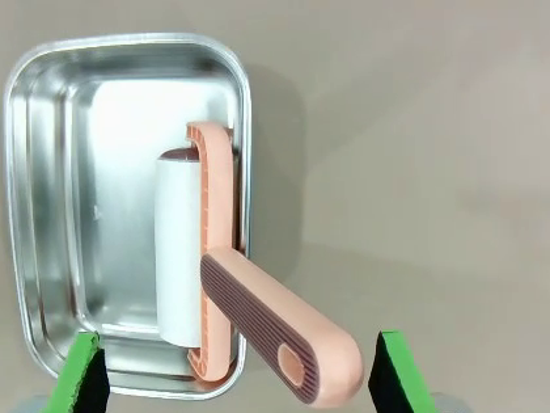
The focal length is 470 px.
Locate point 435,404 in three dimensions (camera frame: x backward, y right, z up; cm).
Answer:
(-10.0, 3.8, -4.6)

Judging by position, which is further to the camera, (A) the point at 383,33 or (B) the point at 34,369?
(B) the point at 34,369

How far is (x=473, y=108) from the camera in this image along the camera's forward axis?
262 mm

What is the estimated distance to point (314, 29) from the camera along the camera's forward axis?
258 mm

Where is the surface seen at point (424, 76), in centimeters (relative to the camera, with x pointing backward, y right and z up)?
(-26.0, 8.7, 7.5)

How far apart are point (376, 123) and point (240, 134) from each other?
0.286 feet

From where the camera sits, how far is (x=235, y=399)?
0.986 feet

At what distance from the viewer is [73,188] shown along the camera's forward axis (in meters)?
0.273

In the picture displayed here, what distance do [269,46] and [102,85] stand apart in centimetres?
10.1

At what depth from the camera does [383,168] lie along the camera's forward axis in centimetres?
27.1

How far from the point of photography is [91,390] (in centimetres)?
11.0

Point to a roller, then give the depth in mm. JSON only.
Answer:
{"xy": [178, 248], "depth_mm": 234}

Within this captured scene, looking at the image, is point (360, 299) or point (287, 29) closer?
point (287, 29)

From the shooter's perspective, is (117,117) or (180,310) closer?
(180,310)

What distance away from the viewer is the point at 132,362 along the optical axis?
264 millimetres

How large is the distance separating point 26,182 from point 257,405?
0.669 ft

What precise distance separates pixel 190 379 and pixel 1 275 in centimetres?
15.8

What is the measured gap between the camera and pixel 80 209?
0.277 metres
